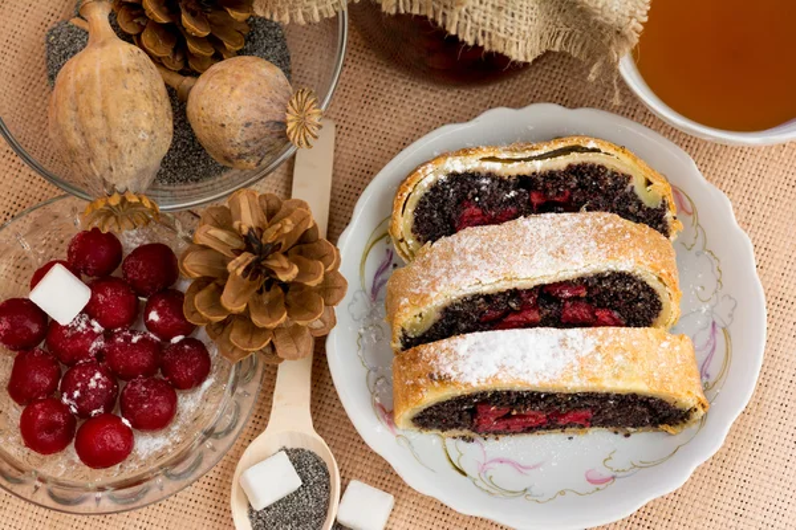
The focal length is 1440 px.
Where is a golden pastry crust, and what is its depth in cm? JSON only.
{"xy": [549, 367], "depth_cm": 51.1}
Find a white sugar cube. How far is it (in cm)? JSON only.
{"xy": [61, 294], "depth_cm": 52.3}
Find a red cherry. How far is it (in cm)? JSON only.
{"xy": [104, 441], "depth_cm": 51.8}
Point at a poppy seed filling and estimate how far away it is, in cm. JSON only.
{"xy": [548, 412], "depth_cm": 53.7}
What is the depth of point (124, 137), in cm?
48.3
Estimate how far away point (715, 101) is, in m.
0.527
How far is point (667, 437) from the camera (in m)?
0.551
